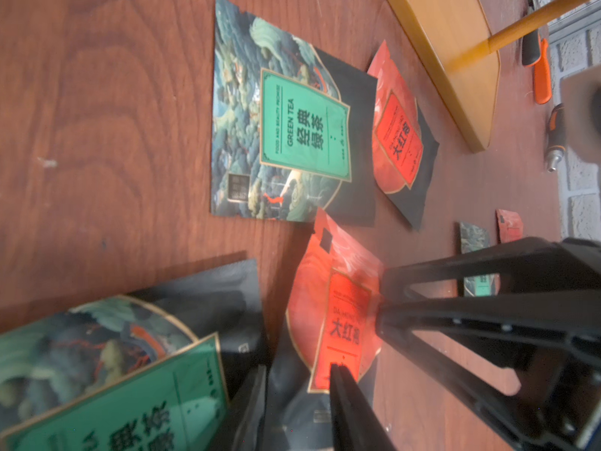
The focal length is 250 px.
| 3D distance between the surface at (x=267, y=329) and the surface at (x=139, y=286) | 4.9 centimetres. |
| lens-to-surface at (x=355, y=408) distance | 6.8 centimetres. |
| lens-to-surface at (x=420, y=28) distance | 18.3 centimetres. |
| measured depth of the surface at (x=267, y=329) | 10.2 centimetres. |
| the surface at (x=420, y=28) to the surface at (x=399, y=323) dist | 19.0 centimetres. |
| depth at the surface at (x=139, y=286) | 7.8 centimetres. |
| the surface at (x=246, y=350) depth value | 9.4 centimetres. |
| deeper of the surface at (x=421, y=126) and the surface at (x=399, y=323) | The surface at (x=421, y=126). |
